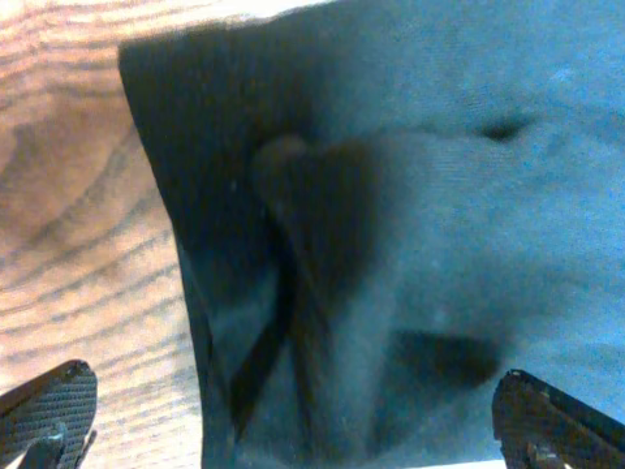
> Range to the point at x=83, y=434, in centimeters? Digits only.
9.0
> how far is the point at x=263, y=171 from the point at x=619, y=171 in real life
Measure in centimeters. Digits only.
9.4
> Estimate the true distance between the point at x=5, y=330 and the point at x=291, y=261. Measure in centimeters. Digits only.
8.5
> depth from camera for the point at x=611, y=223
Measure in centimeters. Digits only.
11.8
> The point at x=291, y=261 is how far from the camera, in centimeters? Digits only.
11.6
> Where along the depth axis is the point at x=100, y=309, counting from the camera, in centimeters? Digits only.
11.7
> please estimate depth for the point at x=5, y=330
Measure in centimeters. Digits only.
11.7
